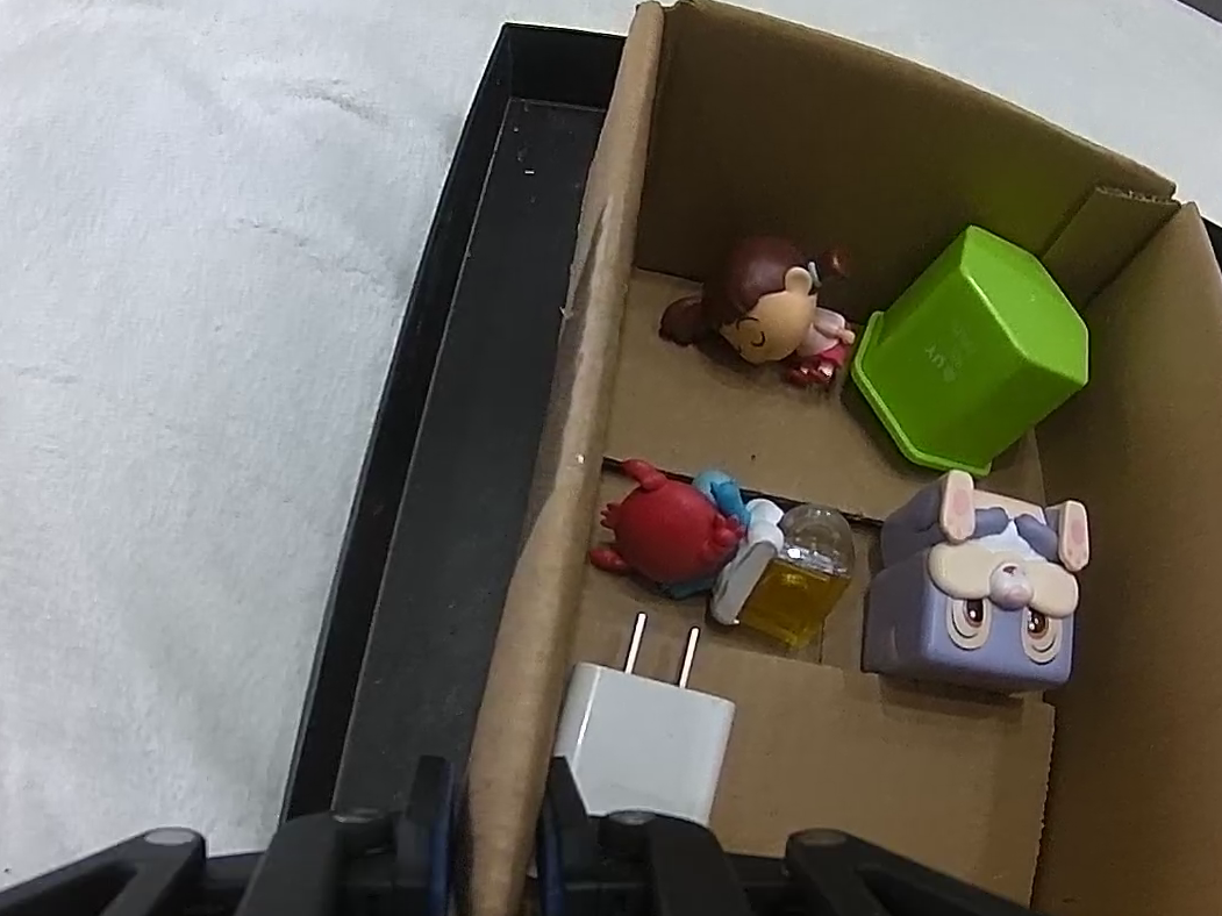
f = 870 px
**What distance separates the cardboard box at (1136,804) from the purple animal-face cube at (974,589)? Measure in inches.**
About 2.5 in

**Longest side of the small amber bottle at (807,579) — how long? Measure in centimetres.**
About 3.2 cm

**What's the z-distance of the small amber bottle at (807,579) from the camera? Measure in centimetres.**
About 18.0 cm

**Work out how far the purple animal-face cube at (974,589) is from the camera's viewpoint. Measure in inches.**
About 6.5 in

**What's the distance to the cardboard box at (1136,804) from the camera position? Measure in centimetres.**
About 14.9 cm

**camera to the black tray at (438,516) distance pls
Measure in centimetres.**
About 21.6 cm

